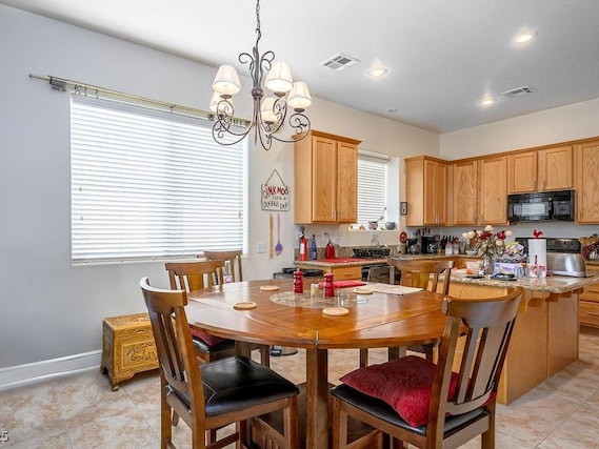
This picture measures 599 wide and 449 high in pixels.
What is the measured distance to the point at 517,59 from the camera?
361cm

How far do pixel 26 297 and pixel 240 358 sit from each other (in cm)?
205

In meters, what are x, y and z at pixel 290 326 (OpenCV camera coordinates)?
(-0.04, 0.42, 1.46)

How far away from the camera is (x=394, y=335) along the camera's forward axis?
1.33m

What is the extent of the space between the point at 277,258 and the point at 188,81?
2.13m

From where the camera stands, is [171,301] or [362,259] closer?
[171,301]

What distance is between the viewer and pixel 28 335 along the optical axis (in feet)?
8.96

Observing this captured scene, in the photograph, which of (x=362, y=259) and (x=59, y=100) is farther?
(x=362, y=259)

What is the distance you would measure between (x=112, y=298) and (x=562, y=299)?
12.8 ft

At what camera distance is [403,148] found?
5.77 meters

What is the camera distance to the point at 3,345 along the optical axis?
263 centimetres

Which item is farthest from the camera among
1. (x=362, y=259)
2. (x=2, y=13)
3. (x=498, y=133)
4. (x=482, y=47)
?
(x=498, y=133)

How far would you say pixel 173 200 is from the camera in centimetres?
350

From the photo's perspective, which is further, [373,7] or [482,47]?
[482,47]

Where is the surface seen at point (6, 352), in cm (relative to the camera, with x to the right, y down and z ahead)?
(-224, 98, 264)

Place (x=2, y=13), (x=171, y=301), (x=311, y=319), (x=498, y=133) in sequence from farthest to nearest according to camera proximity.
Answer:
(x=498, y=133) > (x=2, y=13) > (x=311, y=319) > (x=171, y=301)

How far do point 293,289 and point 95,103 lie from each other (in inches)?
94.1

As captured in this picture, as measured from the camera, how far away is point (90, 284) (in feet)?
9.83

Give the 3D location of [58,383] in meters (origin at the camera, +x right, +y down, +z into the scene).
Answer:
(-1.89, 1.24, 2.72)

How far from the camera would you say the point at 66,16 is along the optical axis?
2792 millimetres

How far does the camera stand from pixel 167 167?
346 centimetres

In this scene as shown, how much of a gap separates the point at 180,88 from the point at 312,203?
185 cm

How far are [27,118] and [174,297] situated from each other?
2.47 meters
